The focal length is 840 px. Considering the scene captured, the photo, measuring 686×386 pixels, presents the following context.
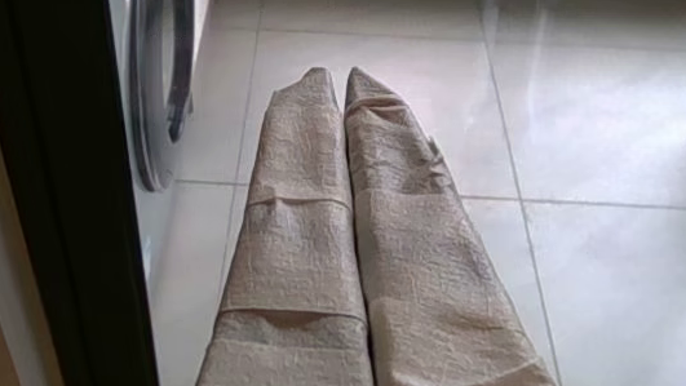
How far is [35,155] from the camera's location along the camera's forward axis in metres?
0.716

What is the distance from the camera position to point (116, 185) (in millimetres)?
756

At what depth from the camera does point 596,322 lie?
59.05 inches

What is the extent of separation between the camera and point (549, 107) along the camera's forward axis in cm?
184.1

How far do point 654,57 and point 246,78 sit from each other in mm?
928

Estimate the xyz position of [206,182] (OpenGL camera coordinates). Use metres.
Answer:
(-0.269, 0.017, -1.628)

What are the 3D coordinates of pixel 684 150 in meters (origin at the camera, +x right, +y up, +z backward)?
(0.690, 0.087, -1.784)

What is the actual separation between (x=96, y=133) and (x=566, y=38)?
4.923ft

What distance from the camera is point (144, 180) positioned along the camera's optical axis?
46.27 inches

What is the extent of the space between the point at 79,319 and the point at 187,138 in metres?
0.854

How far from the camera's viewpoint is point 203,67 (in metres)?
1.844

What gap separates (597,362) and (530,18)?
0.899 metres

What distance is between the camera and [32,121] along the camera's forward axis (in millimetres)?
694

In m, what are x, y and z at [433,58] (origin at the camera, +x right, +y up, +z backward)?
(0.199, 0.300, -1.914)

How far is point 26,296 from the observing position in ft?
2.651

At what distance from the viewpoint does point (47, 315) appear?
871 millimetres
